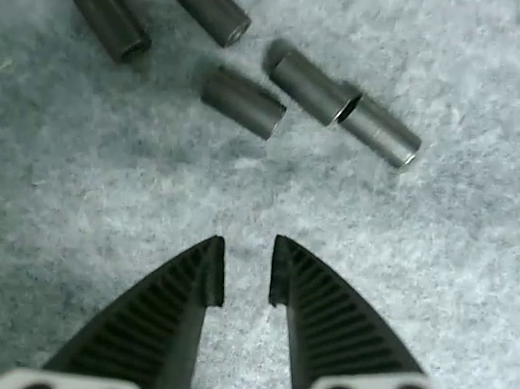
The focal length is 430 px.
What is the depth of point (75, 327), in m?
0.194
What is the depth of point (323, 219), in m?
0.199
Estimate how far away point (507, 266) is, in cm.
20.4
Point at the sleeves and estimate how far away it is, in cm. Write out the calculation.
Location: (243, 103)
Edges: (205, 77), (278, 122)
Size in pixels = √((278 - 205)² + (122 - 77)²) = 86 px
Real size ≈ 3.7 cm
Distance from the camera = focal length × real size / size in pixels = 430 × 3.7 / 86 = 18.5 cm
